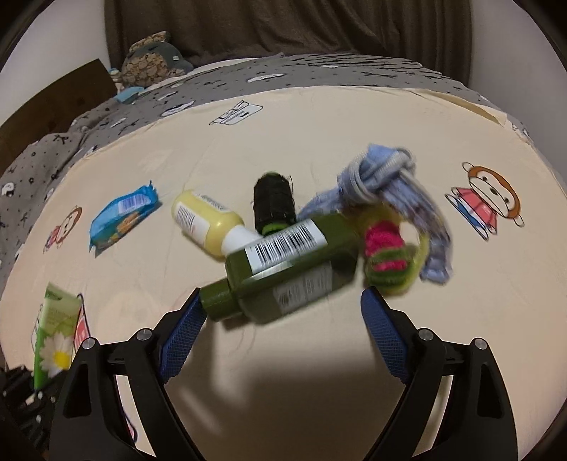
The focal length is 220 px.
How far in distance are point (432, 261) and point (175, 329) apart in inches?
5.27

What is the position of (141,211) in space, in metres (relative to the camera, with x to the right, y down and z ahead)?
(-0.135, -0.021, 0.177)

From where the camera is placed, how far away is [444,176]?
0.161m

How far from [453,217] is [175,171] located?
28.1 centimetres

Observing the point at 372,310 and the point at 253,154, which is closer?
the point at 372,310

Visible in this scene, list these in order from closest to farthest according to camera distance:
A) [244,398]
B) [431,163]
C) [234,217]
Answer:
[244,398]
[234,217]
[431,163]

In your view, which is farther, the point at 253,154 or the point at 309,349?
the point at 253,154

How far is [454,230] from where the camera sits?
12.7cm

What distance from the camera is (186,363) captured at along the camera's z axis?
101mm

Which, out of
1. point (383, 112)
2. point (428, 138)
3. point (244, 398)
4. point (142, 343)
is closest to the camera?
point (142, 343)

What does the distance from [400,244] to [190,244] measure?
0.461ft

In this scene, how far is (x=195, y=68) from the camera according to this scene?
1.074 meters

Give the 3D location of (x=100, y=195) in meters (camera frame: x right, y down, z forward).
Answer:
(-0.276, -0.058, 0.244)

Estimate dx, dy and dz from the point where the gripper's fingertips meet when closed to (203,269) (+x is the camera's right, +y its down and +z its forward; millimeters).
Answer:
(-54, -13, 10)

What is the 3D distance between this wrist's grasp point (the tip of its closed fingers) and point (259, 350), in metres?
0.038

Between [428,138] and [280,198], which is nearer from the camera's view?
[280,198]

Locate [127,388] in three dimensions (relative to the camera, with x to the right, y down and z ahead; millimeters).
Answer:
(-102, 101, 88)

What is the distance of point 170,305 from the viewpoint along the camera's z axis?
0.409 feet

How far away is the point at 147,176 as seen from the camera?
0.773ft

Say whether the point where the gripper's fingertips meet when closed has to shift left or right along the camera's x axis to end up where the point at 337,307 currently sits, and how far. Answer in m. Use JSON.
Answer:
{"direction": "right", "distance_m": 0.029}

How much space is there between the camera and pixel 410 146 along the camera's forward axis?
0.193m

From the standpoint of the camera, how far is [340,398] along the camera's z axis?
8.2cm

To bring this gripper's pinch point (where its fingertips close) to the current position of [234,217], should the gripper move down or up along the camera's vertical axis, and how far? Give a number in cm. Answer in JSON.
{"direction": "up", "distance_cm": 4.6}

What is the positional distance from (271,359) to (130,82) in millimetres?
1746

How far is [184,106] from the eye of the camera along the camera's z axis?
410 millimetres

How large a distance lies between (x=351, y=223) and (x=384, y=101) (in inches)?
11.23

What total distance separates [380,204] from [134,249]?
19.2 centimetres
